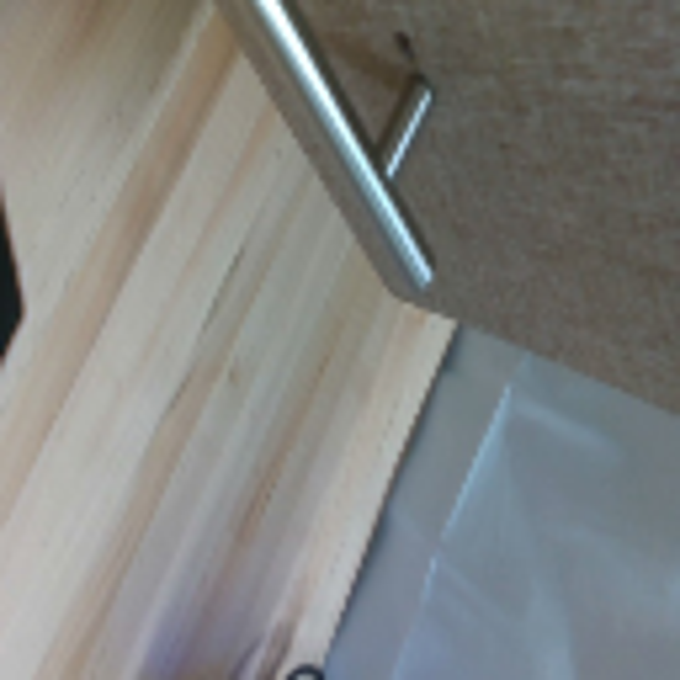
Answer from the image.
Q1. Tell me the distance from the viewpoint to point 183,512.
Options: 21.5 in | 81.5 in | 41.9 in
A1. 21.5 in

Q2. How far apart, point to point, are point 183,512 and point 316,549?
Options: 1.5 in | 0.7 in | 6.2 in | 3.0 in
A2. 6.2 in

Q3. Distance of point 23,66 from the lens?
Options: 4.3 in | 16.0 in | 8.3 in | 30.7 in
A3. 16.0 in

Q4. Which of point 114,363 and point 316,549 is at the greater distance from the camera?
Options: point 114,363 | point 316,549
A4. point 316,549

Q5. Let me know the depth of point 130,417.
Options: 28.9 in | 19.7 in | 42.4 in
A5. 19.7 in

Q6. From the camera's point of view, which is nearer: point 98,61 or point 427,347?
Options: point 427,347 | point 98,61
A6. point 98,61

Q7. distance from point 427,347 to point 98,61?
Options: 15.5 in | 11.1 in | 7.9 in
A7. 15.5 in

